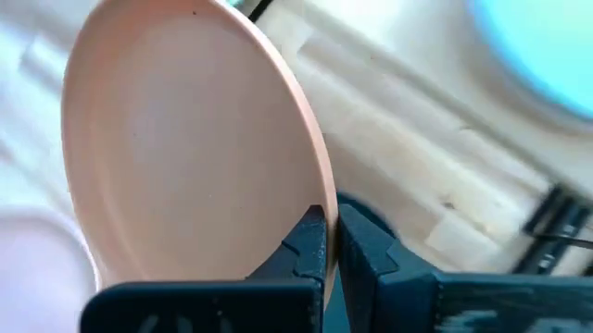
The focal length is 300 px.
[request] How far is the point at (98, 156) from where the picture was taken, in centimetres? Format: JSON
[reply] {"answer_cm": 16.8}
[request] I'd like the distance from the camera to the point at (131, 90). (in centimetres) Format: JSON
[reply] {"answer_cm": 15.0}
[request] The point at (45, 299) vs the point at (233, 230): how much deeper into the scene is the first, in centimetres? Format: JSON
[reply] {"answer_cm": 21.5}
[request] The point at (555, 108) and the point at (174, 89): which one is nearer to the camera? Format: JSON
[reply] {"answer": "point at (174, 89)"}
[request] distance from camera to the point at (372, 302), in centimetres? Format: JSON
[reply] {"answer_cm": 6.5}
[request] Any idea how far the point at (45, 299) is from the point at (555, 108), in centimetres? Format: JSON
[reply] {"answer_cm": 62.0}
